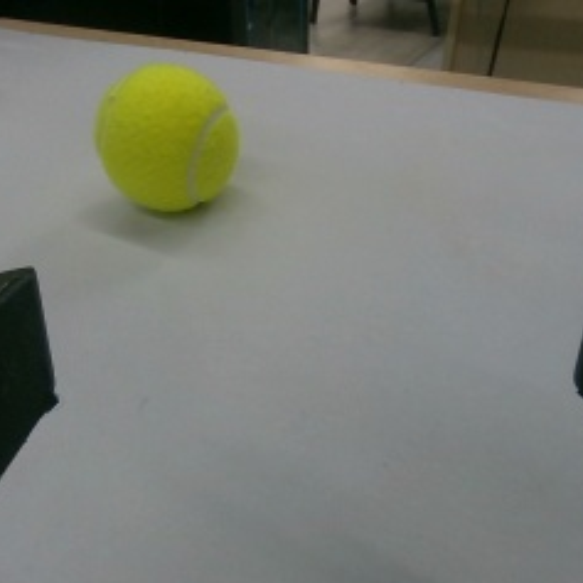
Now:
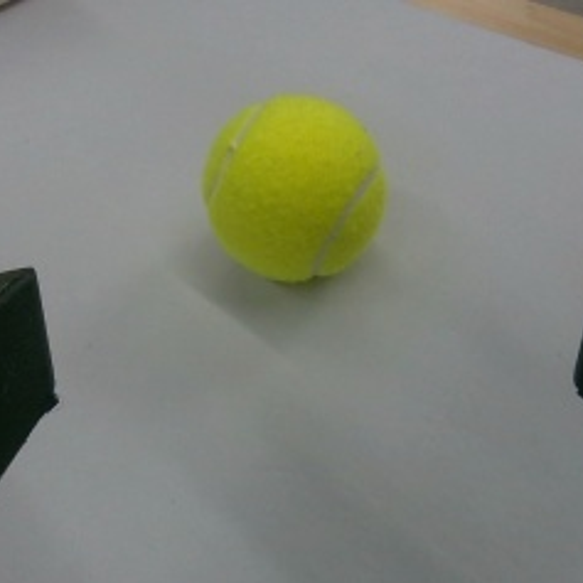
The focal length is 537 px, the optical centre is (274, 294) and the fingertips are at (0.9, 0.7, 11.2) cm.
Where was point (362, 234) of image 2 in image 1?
[222, 153]
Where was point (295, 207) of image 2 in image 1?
[163, 126]
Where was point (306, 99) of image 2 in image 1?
[166, 65]
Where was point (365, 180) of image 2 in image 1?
[216, 111]
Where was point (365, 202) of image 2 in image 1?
[219, 128]
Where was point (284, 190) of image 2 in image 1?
[153, 114]
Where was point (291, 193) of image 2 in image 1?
[159, 115]
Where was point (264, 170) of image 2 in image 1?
[138, 103]
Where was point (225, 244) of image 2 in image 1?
[115, 177]
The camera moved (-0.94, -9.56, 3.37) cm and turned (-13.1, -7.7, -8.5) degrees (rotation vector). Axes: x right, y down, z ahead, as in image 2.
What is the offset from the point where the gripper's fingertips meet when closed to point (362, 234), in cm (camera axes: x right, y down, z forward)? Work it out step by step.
Match in image 1: (222, 153)
Lens distortion: small
With the camera's turn undone = (222, 153) rotated by (13.1, 7.7, 8.5) degrees = (326, 10)
Shift in y = 10 - 234 = -224 px
Pixels from centre = 10 - 294 = -284 px
Depth = (focal length × move down - pixels from centre × move ahead) / shift = (537 × (-9.56) - (-284) × 3.37) / (-224) = (-5133.72 - (-957.08)) / (-224) = -4176.64 / (-224) = 18.6 cm
Right of the camera = (x - centre x) × depth / focal length = (362 - 274) × 18.6 / 537 = 3.0 cm
Down from the camera = (y - centre y) × depth / focal length = (234 - 294) × 18.6 / 537 = -2.1 cm
Offset = (right, down, depth) - fingertips = (3.0, -2.1, 18.6) - (0.9, 0.7, 11.2) = (2.1, -2.8, 7.4) cm
Is that point where the fingertips would close? no
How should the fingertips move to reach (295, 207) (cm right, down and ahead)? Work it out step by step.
Match in image 1: (163, 126)
Lens distortion: small
With the camera's turn undone = (163, 126) rotated by (13.1, 7.7, 8.5) degrees = (267, -29)
Shift in y = -29 - 207 = -236 px
Pixels from centre = -29 - 294 = -323 px
Depth = (focal length × move down - pixels from centre × move ahead) / shift = (537 × (-9.56) - (-323) × 3.37) / (-236) = (-5133.72 - (-1088.51)) / (-236) = -4045.21 / (-236) = 17.1 cm
Right of the camera = (x - centre x) × depth / focal length = (295 - 274) × 17.1 / 537 = 0.7 cm
Down from the camera = (y - centre y) × depth / focal length = (207 - 294) × 17.1 / 537 = -2.8 cm
Offset = (right, down, depth) - fingertips = (0.7, -2.8, 17.1) - (0.9, 0.7, 11.2) = (-0.2, -3.5, 5.9) cm
Is that point where the fingertips would close? no
